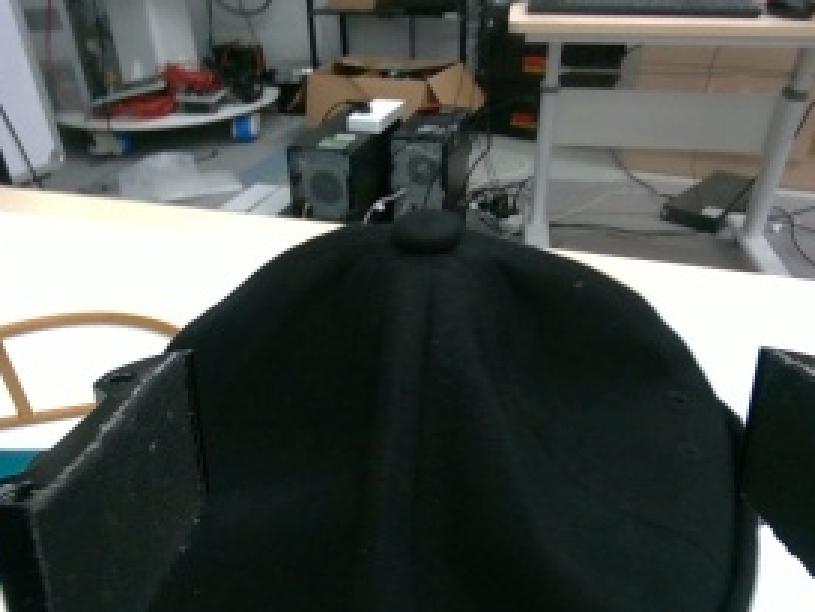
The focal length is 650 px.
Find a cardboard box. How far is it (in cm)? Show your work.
Position in the image: (431, 82)
Edges: (307, 92), (477, 81)
Apparent size = √((477 − 307)² + (92 − 81)²) = 170 px
Actual size ≈ 69.8 cm
Distance from the camera = focal length × actual size ÷ apparent size = 650 × 69.8 ÷ 170 = 266.9 cm
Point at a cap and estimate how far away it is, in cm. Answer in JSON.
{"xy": [470, 544], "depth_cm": 12.9}
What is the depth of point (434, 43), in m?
3.055
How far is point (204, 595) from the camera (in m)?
0.147
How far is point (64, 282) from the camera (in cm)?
36.9
